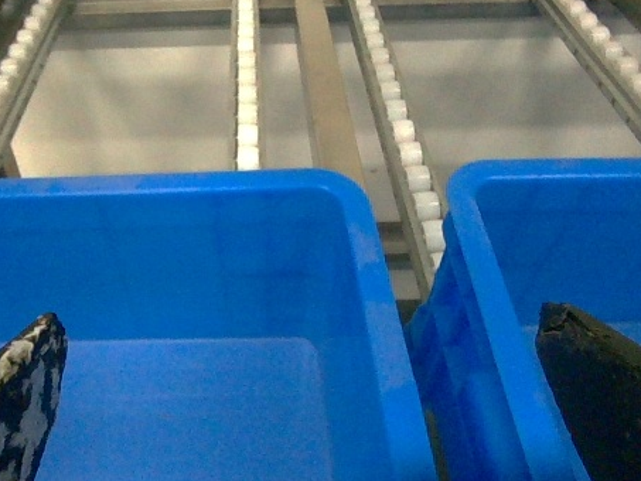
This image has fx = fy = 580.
the blue crate @ x=145, y=203 left or right of hand	left
forward distance from the gripper tips along the gripper's axis to the blue crate @ x=145, y=203	20 cm
